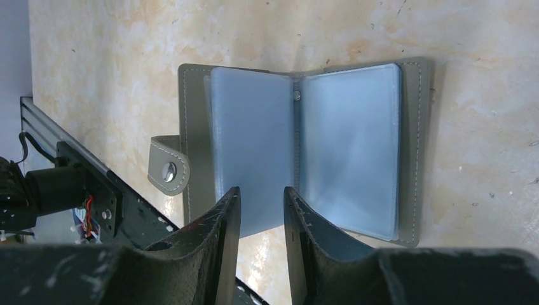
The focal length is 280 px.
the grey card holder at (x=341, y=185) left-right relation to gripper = right
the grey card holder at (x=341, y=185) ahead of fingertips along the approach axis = 0.013 meters
